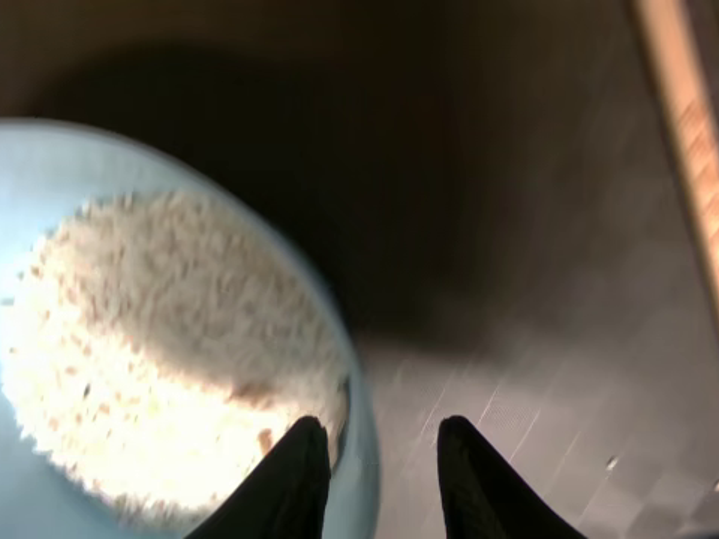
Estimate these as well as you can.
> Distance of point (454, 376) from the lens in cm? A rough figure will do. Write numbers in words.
thirteen centimetres
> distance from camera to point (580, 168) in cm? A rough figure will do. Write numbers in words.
eleven centimetres
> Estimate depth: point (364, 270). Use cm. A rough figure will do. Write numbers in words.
twelve centimetres
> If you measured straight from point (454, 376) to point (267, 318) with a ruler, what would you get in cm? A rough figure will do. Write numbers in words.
five centimetres
